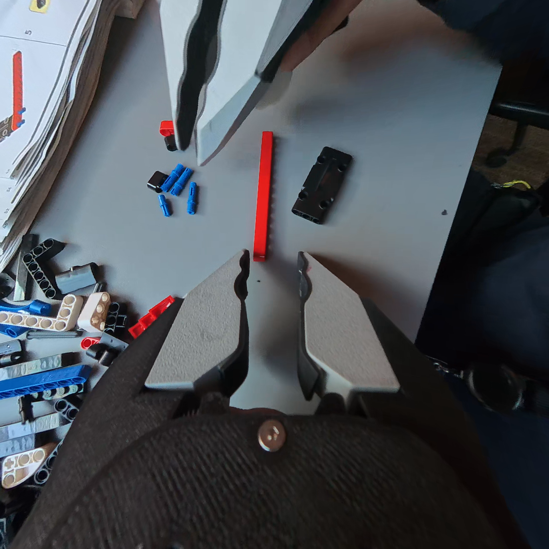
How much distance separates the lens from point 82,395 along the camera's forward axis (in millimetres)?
141

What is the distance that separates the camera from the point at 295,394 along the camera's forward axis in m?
0.139

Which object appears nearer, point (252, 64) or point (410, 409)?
point (410, 409)

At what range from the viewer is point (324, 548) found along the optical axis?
0.121 ft

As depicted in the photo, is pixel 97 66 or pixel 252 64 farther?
pixel 97 66

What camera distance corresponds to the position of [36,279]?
0.503ft

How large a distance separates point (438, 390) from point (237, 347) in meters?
0.058

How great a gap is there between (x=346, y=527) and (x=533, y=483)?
0.552 ft

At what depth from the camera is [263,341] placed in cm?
14.7

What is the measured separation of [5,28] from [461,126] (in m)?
0.368

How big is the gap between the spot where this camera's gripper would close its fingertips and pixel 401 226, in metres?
0.092

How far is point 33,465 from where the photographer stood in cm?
12.6

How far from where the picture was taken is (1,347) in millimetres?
148

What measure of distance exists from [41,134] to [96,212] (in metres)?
0.068

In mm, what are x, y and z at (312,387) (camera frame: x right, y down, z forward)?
(12, 36, 75)

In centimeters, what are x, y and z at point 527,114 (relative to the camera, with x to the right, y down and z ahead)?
(24.6, -15.5, 22.3)

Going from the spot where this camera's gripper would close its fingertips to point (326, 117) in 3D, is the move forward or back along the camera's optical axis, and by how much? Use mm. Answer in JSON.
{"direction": "forward", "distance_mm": 32}

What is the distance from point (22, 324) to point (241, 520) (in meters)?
0.180

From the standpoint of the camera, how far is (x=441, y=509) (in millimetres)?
40

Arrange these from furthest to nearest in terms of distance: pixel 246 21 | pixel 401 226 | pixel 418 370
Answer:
pixel 401 226 > pixel 246 21 > pixel 418 370

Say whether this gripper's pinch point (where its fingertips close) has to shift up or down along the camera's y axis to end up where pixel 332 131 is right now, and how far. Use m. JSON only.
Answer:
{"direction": "up", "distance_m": 0.098}

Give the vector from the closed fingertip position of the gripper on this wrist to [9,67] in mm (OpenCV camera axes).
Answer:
(-207, -147, 28)

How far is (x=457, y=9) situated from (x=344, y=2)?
0.106 m

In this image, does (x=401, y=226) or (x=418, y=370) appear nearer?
(x=418, y=370)

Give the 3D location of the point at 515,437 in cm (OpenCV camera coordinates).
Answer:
(14.1, 9.5, 13.4)

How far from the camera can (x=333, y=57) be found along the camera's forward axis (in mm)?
198

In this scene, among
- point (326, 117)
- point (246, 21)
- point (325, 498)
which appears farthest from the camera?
point (326, 117)
